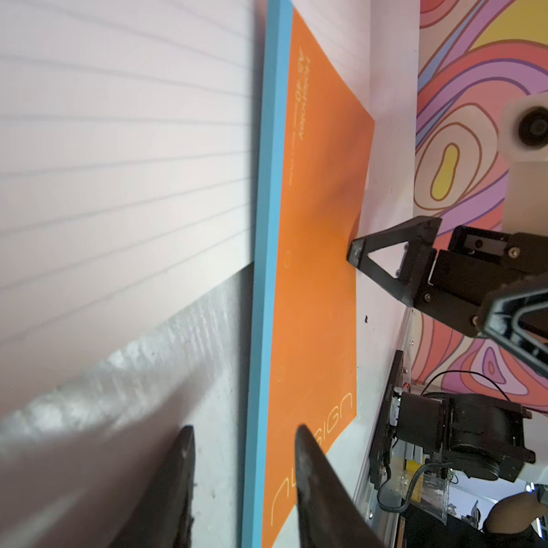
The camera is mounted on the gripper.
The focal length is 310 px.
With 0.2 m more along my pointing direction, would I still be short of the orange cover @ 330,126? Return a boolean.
False
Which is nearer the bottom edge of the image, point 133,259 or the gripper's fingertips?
The gripper's fingertips
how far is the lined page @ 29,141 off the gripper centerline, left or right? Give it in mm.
36 left
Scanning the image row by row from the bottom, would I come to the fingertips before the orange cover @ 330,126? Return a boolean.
True
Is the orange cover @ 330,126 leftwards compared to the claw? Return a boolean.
False
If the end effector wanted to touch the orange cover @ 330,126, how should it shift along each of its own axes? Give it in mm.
45 right, 78 up and 109 forward
